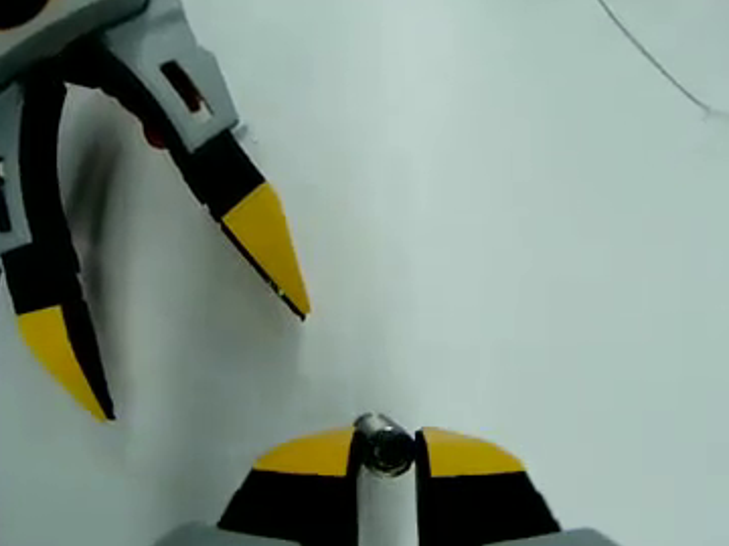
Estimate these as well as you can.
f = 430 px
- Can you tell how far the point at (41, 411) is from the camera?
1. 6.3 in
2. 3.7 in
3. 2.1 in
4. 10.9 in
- 1.
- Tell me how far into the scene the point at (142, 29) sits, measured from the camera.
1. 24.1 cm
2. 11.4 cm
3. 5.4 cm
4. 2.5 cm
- 2.
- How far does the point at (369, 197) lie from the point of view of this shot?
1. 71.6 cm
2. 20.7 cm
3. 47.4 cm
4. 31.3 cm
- 2.
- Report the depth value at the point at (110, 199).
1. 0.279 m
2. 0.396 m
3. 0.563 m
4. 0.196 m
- 4.
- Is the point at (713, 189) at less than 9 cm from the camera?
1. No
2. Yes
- 1.
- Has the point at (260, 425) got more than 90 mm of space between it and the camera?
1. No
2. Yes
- 2.
